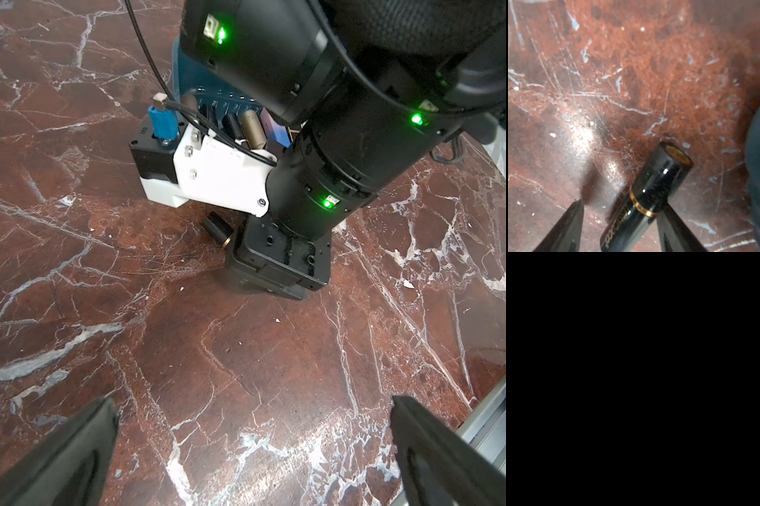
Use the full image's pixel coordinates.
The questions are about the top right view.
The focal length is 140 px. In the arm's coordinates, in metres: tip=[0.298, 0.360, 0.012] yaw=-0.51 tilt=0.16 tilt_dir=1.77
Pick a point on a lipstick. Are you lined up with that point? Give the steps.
Lipstick: at (650, 191)
Spot straight below the gripper: (620, 207)
Offset right in the picture ~ 0.017 m
Offset up in the picture ~ 0.028 m
Picture right, in the arm's axes = (cos(yaw), sin(yaw)) = (cos(-0.51), sin(-0.51)) = (0.873, -0.488)
Picture up, in the arm's axes = (-sin(yaw), cos(yaw)) = (0.488, 0.873)
Move = offset right * picture right + offset up * picture up = 0.017 * (0.873, -0.488) + 0.028 * (0.488, 0.873) = (0.029, 0.016) m
Target = tip + move = (0.298, 0.360) + (0.029, 0.016) = (0.327, 0.376) m
Distance to move = sqrt(0.029**2 + 0.016**2) = 0.033 m
Lined up (within 0.02 m)? 0.033 >= 0.02, so no
